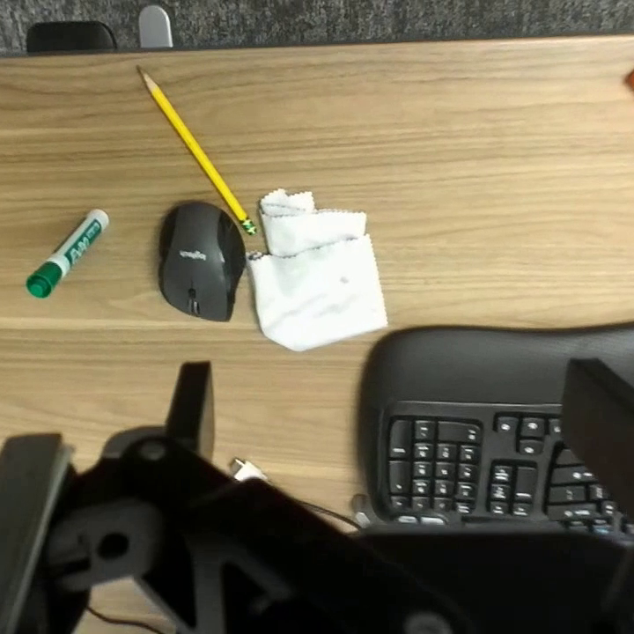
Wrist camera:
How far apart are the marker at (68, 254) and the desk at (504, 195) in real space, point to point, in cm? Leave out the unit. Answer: 31.6
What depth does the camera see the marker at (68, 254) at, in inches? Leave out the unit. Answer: 18.0
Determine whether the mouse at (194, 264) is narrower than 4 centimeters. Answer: no
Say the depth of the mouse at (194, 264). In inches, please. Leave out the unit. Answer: 19.3
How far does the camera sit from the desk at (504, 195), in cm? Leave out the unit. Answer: 46.9
